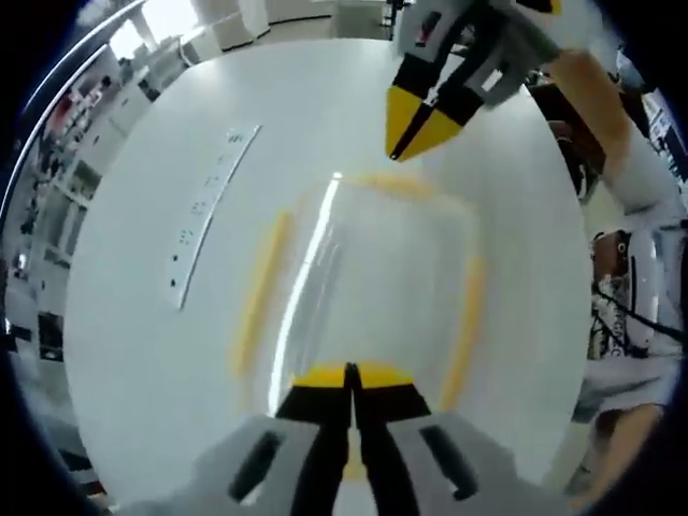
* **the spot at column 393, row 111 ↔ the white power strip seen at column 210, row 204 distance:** 25.5 centimetres
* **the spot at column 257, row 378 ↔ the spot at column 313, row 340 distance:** 7.4 centimetres
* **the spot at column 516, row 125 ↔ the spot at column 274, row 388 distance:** 55.4 centimetres
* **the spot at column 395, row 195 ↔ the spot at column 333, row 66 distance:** 35.1 centimetres
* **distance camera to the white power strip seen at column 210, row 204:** 25.3 centimetres
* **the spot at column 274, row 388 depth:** 18.9 centimetres
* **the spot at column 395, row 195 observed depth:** 24.3 centimetres
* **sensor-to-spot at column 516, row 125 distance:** 28.4 centimetres
